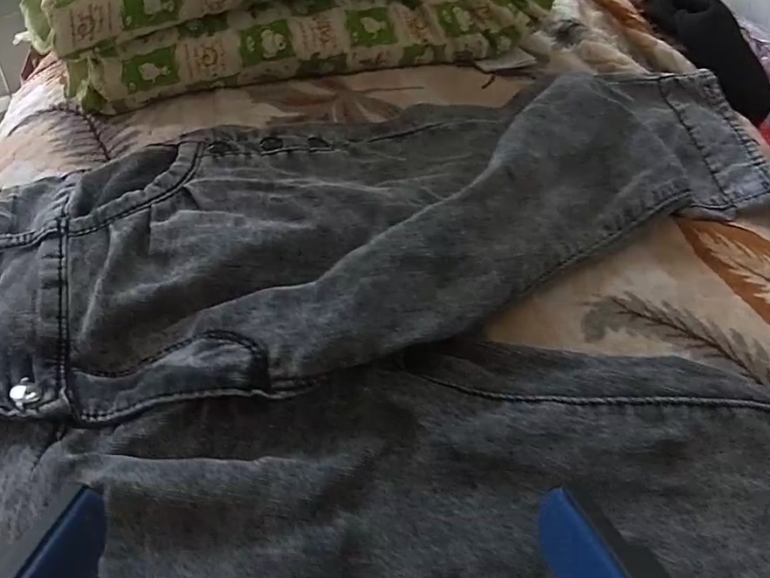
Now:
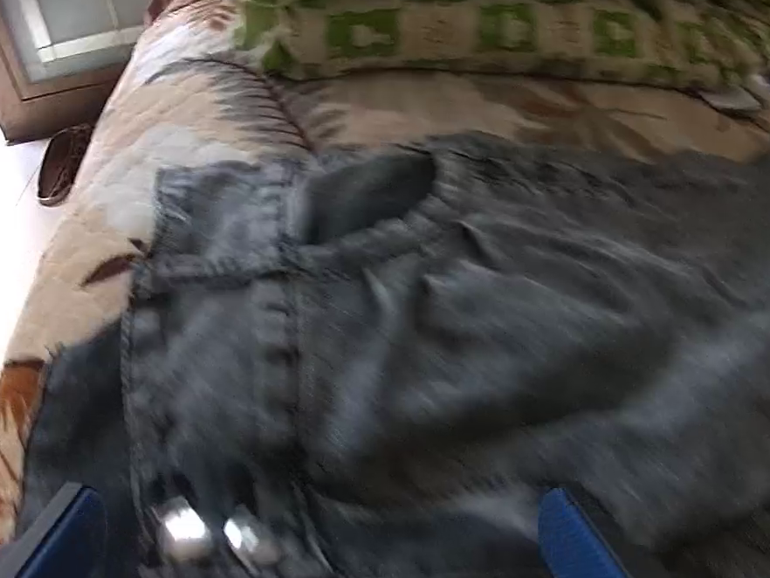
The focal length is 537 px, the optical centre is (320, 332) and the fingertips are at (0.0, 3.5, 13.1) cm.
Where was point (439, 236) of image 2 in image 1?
[163, 195]
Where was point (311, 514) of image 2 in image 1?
[65, 377]
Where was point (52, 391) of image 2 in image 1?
out of view
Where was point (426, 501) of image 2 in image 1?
[141, 363]
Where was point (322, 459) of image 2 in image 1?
[76, 344]
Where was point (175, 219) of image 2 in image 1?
[1, 216]
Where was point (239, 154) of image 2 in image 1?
[58, 173]
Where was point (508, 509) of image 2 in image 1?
[188, 355]
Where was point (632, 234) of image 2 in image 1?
[349, 175]
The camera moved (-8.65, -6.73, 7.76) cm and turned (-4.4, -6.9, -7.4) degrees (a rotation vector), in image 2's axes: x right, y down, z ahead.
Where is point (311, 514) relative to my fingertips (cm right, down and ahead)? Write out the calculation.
In image 1: (65, 377)
Lens distortion: significant, but it mostly cancels in the depth
Without the rotation = (65, 377) rotated by (4.4, 6.9, 7.4) degrees = (140, 307)
Shift in y = 307 - 514 = -207 px
Pixels from centre = 307 - 332 = -25 px
Depth = (focal length * move down - pixels from centre * move ahead) / shift = (537 * (-6.73) - (-25) * 7.76) / (-207) = (-3614.01 - (-194)) / (-207) = -3420.01 / (-207) = 16.5 cm
Right of the camera: about -0.3 cm
Down from the camera: about 5.8 cm
Offset = (right, down, depth) - fingertips = (-0.3, 5.8, 16.5) - (0.0, 3.5, 13.1) = (-0.3, 2.3, 3.4) cm
Would closing now pinch that exact spot? no
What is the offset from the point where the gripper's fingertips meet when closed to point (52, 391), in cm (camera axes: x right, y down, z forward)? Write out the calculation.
In image 1: out of view, so can't triangulate
Depth: about 18.7 cm
Right of the camera: about -10.3 cm
Down from the camera: about 2.3 cm
Offset = (right, down, depth) - fingertips = (-10.3, 2.3, 18.7) - (0.0, 3.5, 13.1) = (-10.3, -1.2, 5.6) cm
Would closing now pinch that exact spot? no
